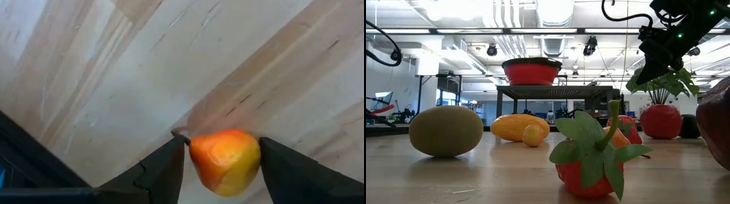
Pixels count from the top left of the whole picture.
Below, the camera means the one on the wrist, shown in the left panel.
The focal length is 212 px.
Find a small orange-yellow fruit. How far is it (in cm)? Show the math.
Position in the image: (225, 161)
Edge pixels: (197, 170), (260, 155)
Size in the image = sqrt((260 - 197)^2 + (170 - 155)^2) = 65 px
True size: about 3.0 cm
Depth = focal length * true size / size in the image = 212 * 3.0 / 65 = 9.8 cm
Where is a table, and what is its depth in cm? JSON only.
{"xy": [123, 74], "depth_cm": 10.9}
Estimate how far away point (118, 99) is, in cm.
11.6
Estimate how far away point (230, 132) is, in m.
0.099
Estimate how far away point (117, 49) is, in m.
0.104
